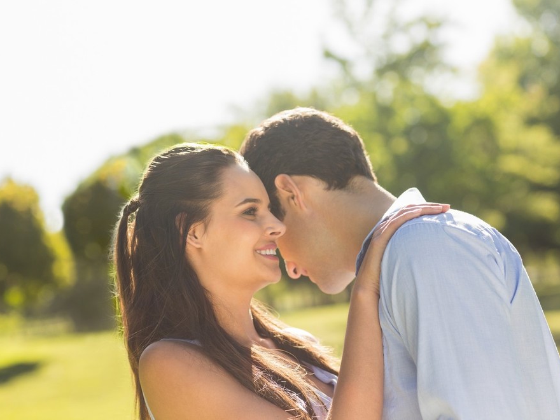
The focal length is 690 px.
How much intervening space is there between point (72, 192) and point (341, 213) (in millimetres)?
23826

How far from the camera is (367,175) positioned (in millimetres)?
3382

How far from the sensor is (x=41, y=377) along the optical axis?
62.3 ft

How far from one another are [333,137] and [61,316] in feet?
136

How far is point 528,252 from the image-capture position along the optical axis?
45.6 meters

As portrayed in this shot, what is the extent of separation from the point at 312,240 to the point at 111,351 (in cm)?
2009

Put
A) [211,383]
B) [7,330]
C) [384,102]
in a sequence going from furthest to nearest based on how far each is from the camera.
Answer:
[7,330], [384,102], [211,383]

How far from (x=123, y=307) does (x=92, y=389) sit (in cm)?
1401

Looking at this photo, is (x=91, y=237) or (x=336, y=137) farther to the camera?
(x=91, y=237)

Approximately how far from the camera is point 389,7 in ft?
99.4

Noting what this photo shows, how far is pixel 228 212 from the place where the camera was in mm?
3389

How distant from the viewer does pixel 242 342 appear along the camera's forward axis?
3.60m

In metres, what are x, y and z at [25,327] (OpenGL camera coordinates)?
(-16.66, -7.67, -44.92)

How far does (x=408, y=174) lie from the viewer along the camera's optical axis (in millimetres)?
27089

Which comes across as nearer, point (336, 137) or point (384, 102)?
point (336, 137)

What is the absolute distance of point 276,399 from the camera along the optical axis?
307 cm

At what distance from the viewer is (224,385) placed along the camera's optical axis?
298 cm

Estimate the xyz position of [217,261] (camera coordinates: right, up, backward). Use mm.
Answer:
(-309, -258, -3418)

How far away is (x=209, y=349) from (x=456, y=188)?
84.1 ft

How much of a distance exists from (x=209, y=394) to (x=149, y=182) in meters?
1.13

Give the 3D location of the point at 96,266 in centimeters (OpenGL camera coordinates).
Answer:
(-750, -230, -2809)

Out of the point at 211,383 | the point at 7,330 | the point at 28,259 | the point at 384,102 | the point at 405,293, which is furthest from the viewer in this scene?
the point at 7,330

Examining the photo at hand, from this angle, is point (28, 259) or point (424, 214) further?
point (28, 259)
